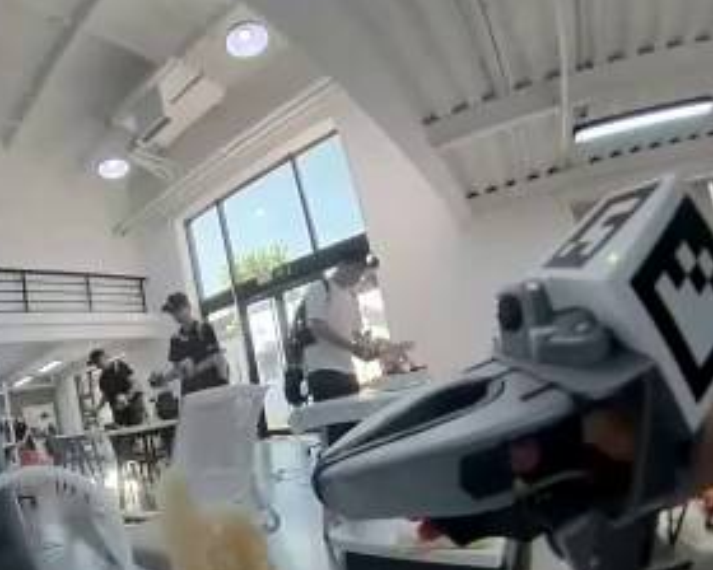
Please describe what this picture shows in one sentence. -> The picture shows a bright, high-ceilinged room with large windows, where several people stand at tables in the background while a grey gripper-like device bearing black-and-white markers occupies the right foreground.
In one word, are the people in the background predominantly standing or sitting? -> Standing
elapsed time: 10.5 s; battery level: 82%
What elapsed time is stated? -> 10.5 s
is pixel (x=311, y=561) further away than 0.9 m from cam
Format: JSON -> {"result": true}
